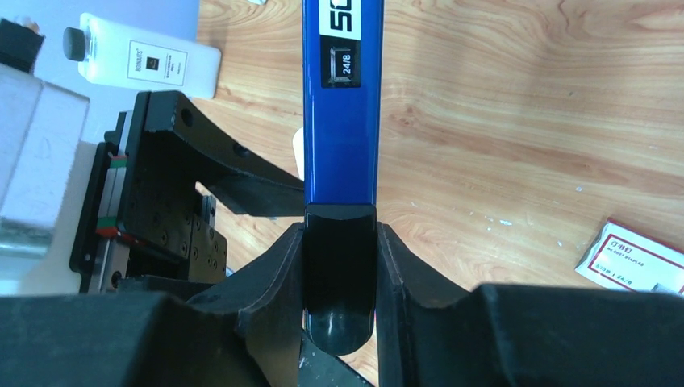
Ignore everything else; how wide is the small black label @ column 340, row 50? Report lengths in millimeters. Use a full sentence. The estimated width of the small black label @ column 340, row 50 is 12 mm.
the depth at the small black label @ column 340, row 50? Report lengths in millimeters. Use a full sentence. Along the camera's viewing axis, the small black label @ column 340, row 50 is 110 mm out.
